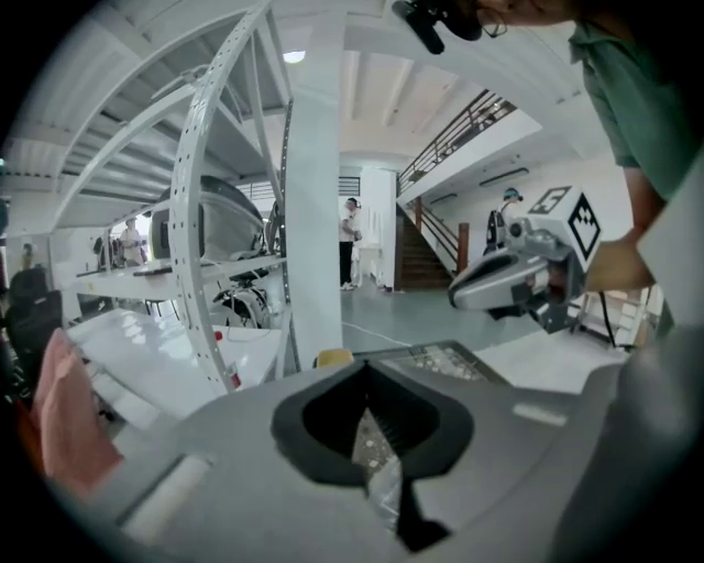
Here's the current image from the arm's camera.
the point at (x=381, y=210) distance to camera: 314.7 cm.
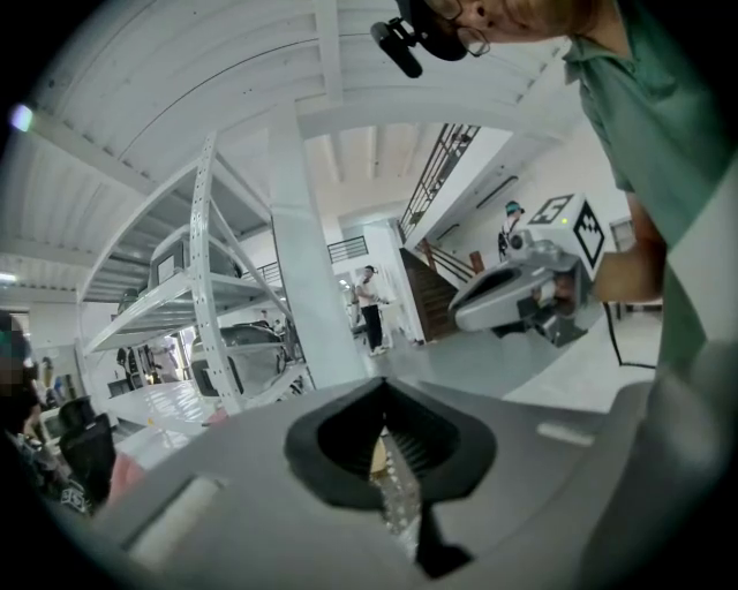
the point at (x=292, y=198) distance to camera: 80.7 cm.
